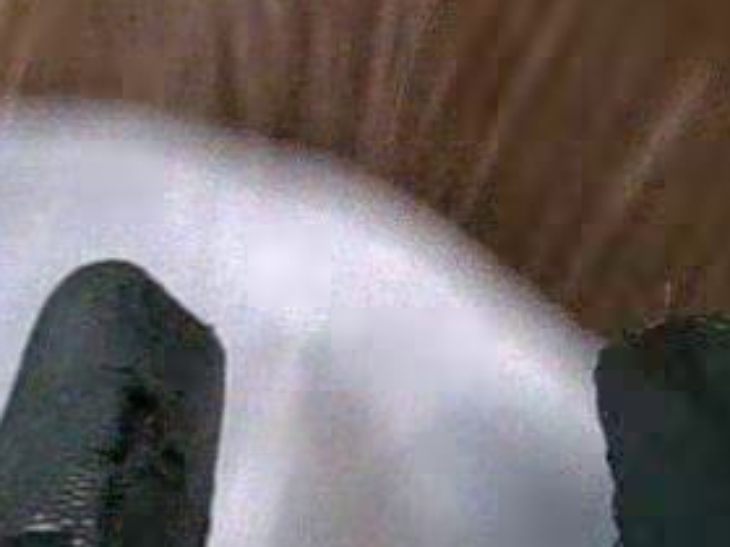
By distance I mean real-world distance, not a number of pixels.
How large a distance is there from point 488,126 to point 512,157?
2.7cm

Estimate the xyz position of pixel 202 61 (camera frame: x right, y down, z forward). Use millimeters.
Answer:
(-112, -145, 719)

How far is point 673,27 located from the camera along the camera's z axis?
59.9cm

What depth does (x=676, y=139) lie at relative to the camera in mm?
584

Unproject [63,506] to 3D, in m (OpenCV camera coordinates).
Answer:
(-0.018, 0.014, 0.064)

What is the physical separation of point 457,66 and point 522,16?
5.2 cm

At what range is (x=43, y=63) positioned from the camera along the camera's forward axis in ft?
2.363

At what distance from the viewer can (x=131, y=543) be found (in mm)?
66

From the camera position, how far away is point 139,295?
0.088 metres

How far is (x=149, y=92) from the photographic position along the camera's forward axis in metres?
0.724

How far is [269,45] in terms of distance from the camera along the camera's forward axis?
715 mm

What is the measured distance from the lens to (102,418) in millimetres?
71

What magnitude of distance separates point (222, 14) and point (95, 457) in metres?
0.676

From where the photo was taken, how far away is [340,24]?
70.7 cm

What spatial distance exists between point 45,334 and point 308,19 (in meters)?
0.650

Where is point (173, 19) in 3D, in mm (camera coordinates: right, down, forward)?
(-131, -173, 713)

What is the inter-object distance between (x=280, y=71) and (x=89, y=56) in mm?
131
